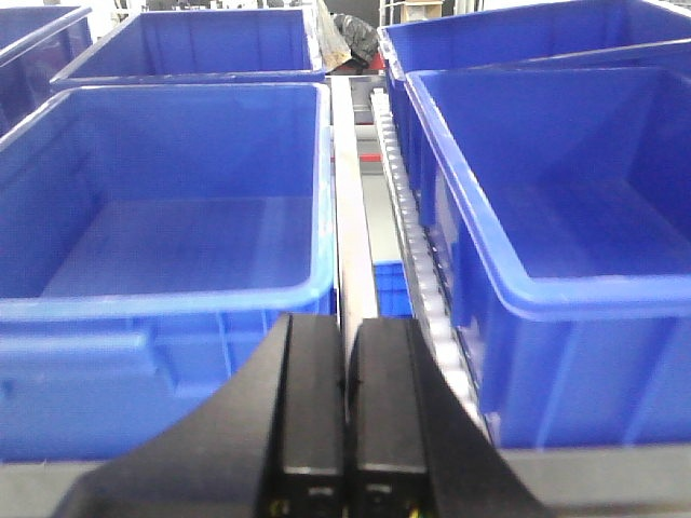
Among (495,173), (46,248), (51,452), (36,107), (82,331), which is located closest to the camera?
(82,331)

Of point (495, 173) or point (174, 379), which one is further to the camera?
point (495, 173)

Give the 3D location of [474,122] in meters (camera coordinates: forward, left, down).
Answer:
(0.728, -0.194, -0.154)

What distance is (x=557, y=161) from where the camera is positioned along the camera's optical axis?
758 millimetres

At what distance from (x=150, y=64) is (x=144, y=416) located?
0.917m

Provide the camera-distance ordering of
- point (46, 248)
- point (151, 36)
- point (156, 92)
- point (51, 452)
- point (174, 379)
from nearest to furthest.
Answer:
point (174, 379) → point (51, 452) → point (46, 248) → point (156, 92) → point (151, 36)

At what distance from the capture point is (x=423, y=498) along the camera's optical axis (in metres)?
0.073

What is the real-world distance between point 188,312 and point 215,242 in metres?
0.350

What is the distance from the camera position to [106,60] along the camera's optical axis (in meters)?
0.876

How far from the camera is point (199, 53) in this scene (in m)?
1.129

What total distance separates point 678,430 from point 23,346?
0.452 meters

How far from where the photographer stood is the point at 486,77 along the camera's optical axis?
698mm

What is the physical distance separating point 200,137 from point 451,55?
0.580 m

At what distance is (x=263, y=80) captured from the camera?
0.693 m

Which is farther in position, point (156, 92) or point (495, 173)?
point (495, 173)

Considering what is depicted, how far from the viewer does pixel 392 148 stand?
37.22 inches

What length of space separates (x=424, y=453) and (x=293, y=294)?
0.810 feet

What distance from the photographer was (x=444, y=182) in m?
0.554

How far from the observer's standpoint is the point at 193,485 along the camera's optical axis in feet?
0.203

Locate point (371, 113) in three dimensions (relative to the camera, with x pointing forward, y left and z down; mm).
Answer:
(1164, -87, -266)

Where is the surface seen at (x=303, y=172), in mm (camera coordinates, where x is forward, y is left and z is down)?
(724, 38, -87)

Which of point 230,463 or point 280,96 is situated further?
point 280,96

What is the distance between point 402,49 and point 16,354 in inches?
35.20
